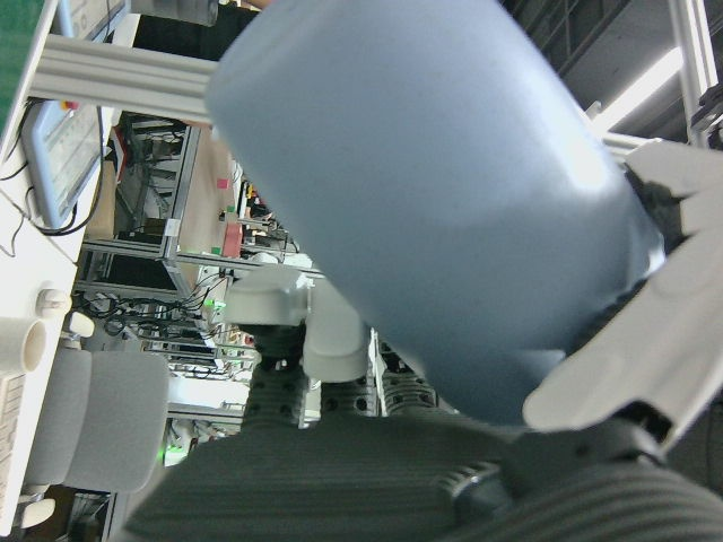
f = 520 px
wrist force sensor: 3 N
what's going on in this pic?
A robot hand with white fingertips is close to a smooth light blue-grey object in a cluttered workshop or lab, and the view is turned sideways.
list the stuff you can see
Robot fingers, a light blue-grey rounded object, a grey chair, part of a keyboard, a white cup-like object, cables, metal frames and a ceiling light.
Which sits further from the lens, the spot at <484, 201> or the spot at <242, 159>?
I'd go with the spot at <242, 159>.
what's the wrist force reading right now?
The wrist force sensor reads 3 N.
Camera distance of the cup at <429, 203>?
10.9 cm from the camera.
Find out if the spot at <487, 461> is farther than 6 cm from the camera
Yep
